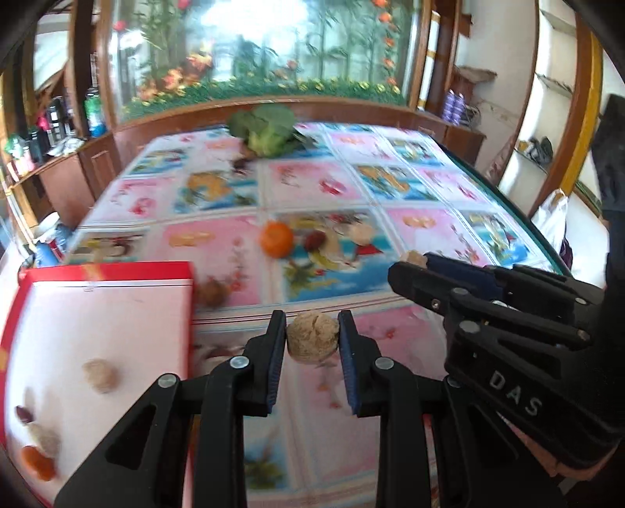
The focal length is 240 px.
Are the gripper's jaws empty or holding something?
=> The jaws are holding a rough, tan, walnut-like object.
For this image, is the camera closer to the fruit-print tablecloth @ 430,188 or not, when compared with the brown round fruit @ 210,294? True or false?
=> False.
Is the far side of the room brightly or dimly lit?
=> Brightly lit
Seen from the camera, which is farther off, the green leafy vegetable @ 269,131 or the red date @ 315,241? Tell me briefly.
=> The green leafy vegetable is the farther one.
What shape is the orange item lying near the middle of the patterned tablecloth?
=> Roughly round
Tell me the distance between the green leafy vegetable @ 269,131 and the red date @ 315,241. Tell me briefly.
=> Close to 24.1 centimeters.
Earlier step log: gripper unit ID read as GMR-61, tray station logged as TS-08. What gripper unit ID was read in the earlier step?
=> GMR-61
